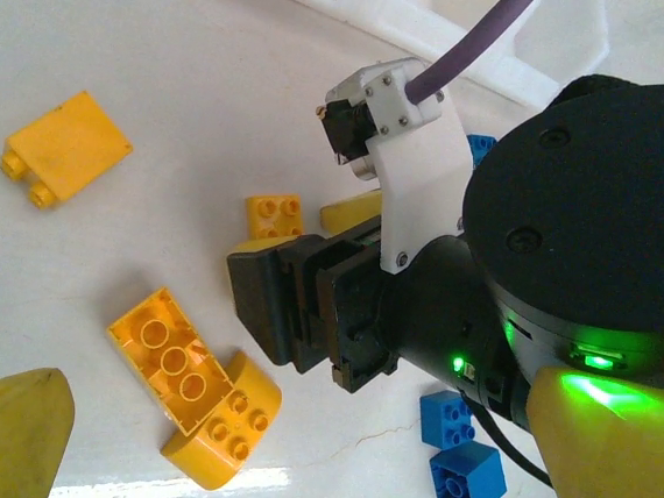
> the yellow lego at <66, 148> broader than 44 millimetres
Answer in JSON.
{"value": false}
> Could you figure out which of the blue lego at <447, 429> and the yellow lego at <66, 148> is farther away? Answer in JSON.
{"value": "blue lego"}
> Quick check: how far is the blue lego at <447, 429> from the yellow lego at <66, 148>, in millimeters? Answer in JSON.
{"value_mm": 293}
